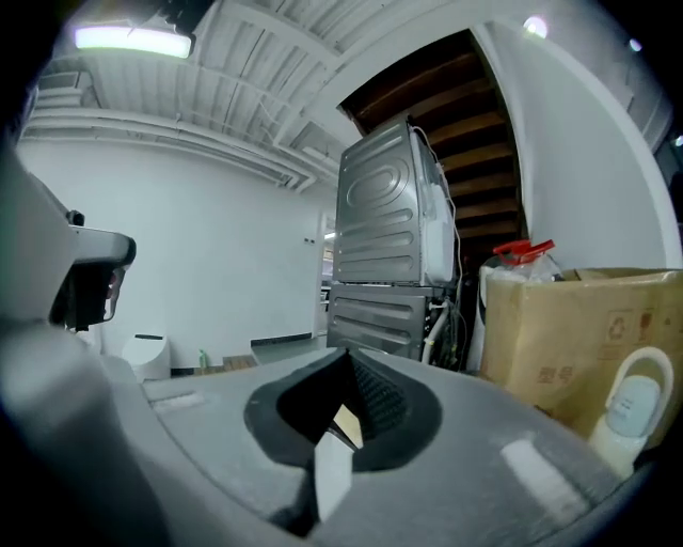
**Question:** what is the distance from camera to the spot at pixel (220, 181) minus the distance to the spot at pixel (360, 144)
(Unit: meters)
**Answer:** ~0.76 m

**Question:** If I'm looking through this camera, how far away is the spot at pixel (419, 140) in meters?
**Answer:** ~0.67 m

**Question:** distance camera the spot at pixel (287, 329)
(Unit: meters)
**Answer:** ~2.19 m

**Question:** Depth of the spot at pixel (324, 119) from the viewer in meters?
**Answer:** ~1.25 m

